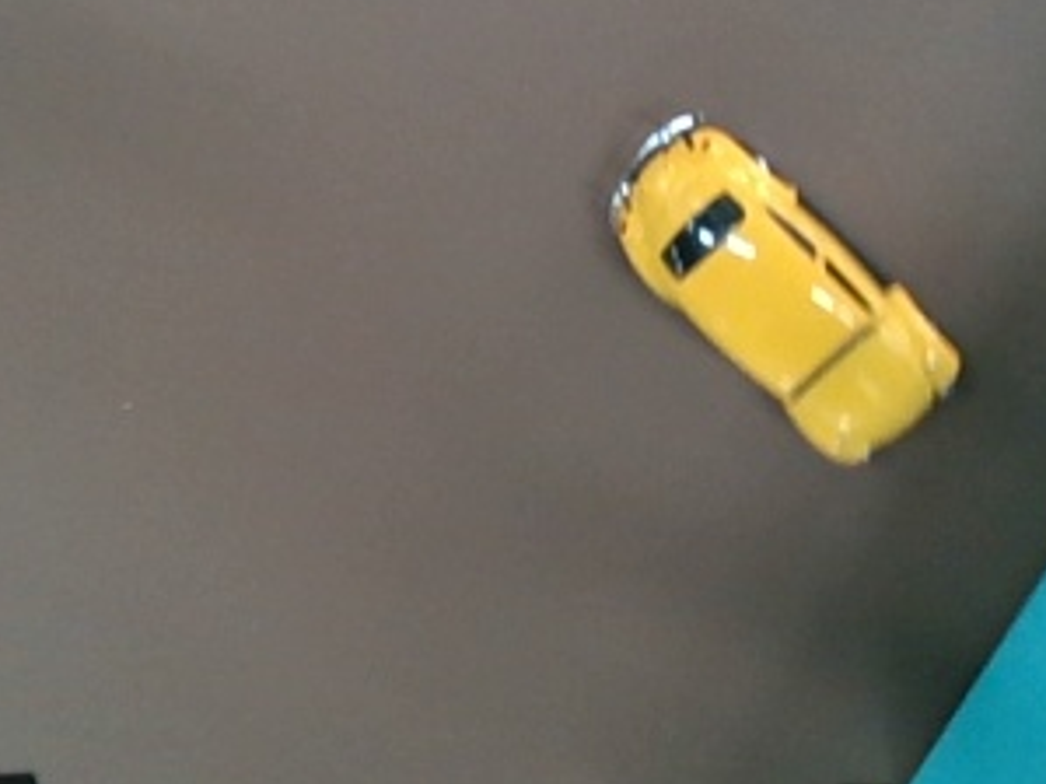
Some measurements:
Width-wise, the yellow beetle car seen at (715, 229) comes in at 4.4 cm.
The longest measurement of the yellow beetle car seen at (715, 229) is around 10.8 cm.
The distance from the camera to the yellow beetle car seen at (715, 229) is 36.4 cm.
